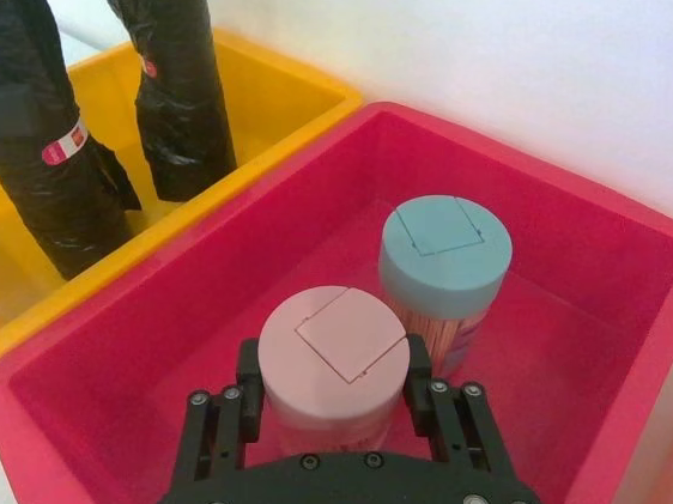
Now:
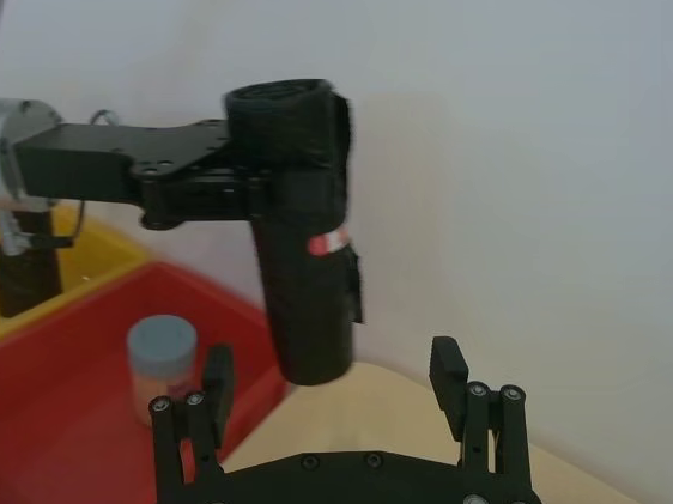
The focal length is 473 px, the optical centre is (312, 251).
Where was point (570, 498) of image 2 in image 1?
out of view
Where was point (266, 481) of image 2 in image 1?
on the gripper
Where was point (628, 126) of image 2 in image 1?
out of view
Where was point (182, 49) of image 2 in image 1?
out of view
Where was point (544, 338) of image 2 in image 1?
out of view
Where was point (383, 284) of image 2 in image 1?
out of view
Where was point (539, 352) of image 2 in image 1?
out of view
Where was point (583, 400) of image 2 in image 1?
out of view
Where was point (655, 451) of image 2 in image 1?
out of view
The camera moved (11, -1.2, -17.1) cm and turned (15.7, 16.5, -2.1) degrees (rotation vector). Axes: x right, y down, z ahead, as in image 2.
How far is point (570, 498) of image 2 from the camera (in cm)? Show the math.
In image 1: out of view, so can't triangulate
Depth: about 30.3 cm
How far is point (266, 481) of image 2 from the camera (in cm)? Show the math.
In image 1: it moves with the camera, so can't triangulate
Depth: about 10.8 cm
